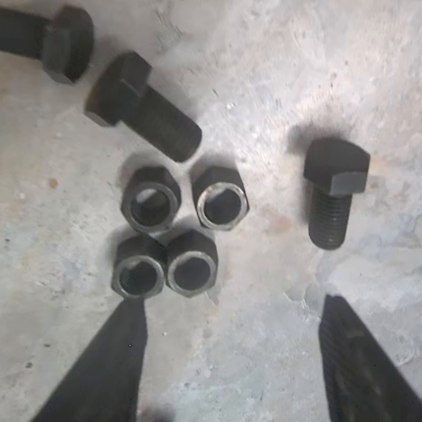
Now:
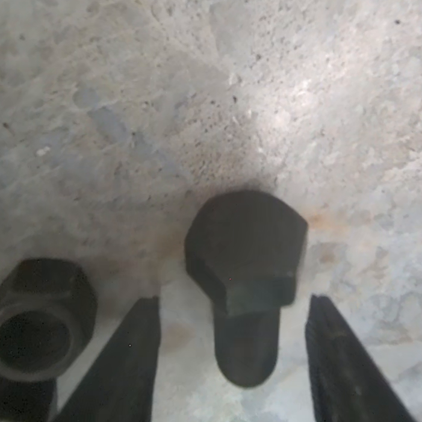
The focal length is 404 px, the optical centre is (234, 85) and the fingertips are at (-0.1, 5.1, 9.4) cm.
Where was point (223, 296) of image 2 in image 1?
[329, 179]
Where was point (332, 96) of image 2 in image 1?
[384, 87]
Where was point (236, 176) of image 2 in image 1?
[328, 129]
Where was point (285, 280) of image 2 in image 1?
[360, 179]
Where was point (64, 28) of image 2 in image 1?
[250, 42]
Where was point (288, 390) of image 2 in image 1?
[343, 271]
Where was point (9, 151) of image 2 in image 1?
[213, 105]
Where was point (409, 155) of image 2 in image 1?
out of view
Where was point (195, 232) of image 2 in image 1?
[306, 156]
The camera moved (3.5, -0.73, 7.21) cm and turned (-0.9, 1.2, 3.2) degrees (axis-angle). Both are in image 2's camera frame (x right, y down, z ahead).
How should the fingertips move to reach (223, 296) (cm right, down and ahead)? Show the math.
Same point in image 1: (329, 179)
Lens distortion: small
Without the rotation = (329, 179) rotated by (0.9, -1.2, -3.2) degrees = (325, 167)
Disparity in y = 167 − 296 = -129 px
Pixels from centre = 167 − 85 = 82 px
Depth = (focal length × move down − pixels from centre × move ahead) / disparity = (404 × (-0.73) − 82 × 7.21) / (-129) = (-294.92 − 591.22) / (-129) = -886.14 / (-129) = 6.9 cm
Right of the camera ≈ -0.2 cm
Down from the camera ≈ 3.3 cm
From the fingertips = (right, down, depth) − fingertips = (-0.2, 3.3, 6.9) − (-0.1, 5.1, 9.4) = (-0.1, -1.8, -2.5) cm
Between the fingers? no
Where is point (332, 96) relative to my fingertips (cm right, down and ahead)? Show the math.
Same point in image 1: (384, 87)
Lens distortion: small
Without the rotation = (384, 87) rotated by (0.9, -1.2, -3.2) degrees = (374, 73)
Disparity in x = 374 − 332 = 42 px
Pixels from centre = 374 − 234 = 140 px
Depth = (focal length × move right − pixels from centre × move ahead) / disparity = (404 × 3.5 − 140 × 7.21) / 42 = (1414 − 1009.4) / 42 = 404.6 / 42 = 9.6 cm
Right of the camera = (x − centre x) × depth / focal length = (332 − 234) × 9.6 / 404 = 2.3 cm
Down from the camera = (y − centre y) × depth / focal length = (96 − 85) × 9.6 / 404 = 0.3 cm
From the fingertips = (right, down, depth) − fingertips = (2.3, 0.3, 9.6) − (-0.1, 5.1, 9.4) = (2.4, -4.8, 0.2) cm
Between the fingers? no
